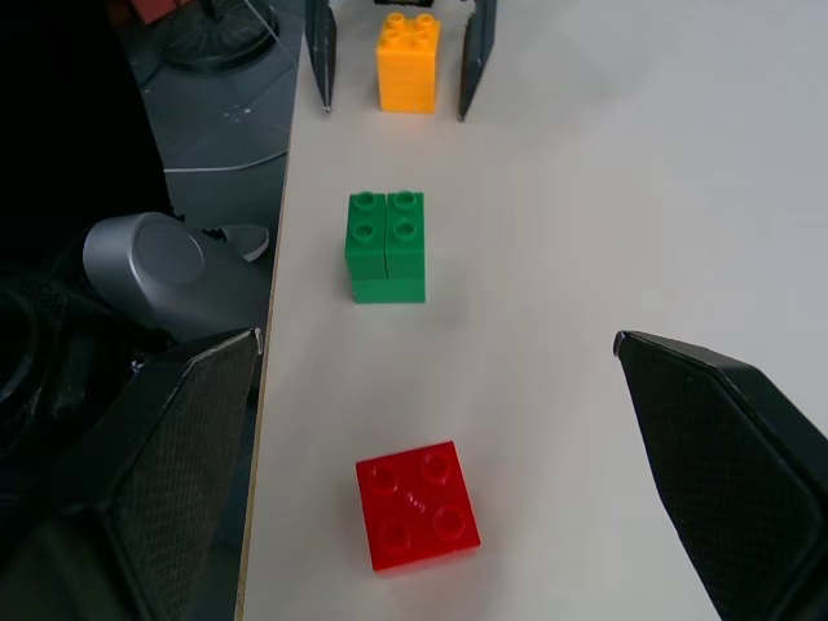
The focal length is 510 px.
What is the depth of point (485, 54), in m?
0.27
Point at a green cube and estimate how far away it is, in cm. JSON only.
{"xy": [392, 245], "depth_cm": 19.3}
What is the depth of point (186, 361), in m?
0.07
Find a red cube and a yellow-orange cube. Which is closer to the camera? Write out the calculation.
Red cube: pixel (417, 502), depth ≈ 14.6 cm
Yellow-orange cube: pixel (410, 61), depth ≈ 25.9 cm
Comparison: 14.6 < 25.9
Closer: red cube
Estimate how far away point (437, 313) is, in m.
0.22
